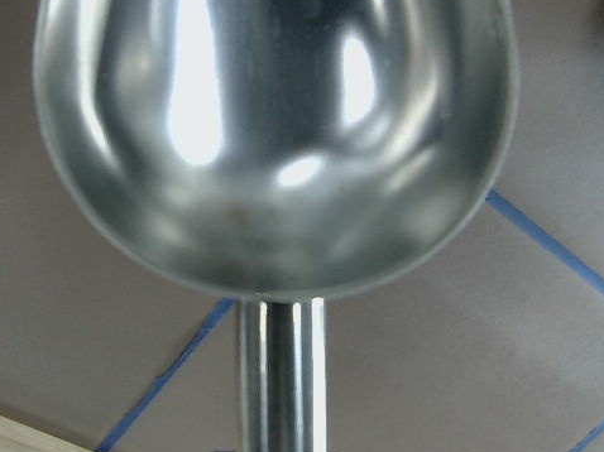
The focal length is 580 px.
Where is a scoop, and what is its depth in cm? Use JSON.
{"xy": [277, 61], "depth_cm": 14.7}
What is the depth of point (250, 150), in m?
0.14
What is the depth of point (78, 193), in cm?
14.3
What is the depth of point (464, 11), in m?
0.16
